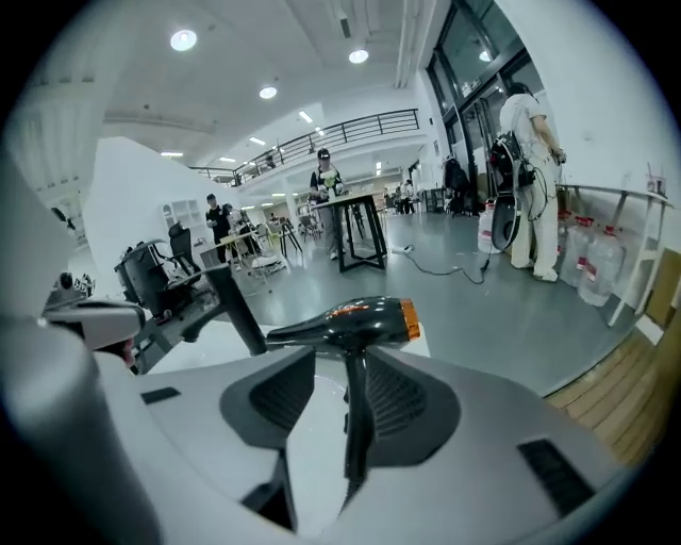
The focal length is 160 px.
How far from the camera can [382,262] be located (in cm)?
155.7

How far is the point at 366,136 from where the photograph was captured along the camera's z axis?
15.035ft

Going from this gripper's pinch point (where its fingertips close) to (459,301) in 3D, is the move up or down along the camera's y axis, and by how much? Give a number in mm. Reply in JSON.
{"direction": "down", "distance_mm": 188}

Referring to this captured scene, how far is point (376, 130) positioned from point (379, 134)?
0.650 feet

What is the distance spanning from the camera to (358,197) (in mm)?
1308

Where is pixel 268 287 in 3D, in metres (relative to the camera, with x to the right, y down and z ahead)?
(-0.870, 0.265, 1.821)

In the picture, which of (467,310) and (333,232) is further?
(333,232)

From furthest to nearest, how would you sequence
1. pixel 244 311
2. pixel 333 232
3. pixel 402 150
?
1. pixel 402 150
2. pixel 333 232
3. pixel 244 311

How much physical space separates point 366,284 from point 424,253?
2.918 feet

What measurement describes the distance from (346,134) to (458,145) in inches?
146.11

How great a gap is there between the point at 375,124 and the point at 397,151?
50.57 inches

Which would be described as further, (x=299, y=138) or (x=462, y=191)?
(x=299, y=138)

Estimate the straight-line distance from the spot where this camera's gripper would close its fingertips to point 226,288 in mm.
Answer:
213

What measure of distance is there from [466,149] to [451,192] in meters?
1.245

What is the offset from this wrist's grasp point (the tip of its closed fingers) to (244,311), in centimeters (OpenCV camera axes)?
(-15.9, 2.5, 13.8)

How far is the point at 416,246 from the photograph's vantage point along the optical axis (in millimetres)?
2046

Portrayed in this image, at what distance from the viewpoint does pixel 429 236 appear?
231.6cm

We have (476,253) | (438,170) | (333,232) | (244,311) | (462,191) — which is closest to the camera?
(244,311)

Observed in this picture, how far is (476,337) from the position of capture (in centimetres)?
63.6

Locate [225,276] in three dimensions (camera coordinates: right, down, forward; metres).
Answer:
(-0.185, 0.016, 0.222)

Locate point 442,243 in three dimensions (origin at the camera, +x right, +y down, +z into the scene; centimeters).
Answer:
(138.9, -31.3, 193.7)

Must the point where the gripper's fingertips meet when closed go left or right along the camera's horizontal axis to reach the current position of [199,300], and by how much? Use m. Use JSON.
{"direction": "left", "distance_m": 1.758}

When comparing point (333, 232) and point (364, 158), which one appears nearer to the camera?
point (333, 232)

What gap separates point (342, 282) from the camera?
1552 millimetres

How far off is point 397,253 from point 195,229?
432.3 centimetres

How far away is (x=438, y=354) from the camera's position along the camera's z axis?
63.1 cm

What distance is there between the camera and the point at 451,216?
3471mm
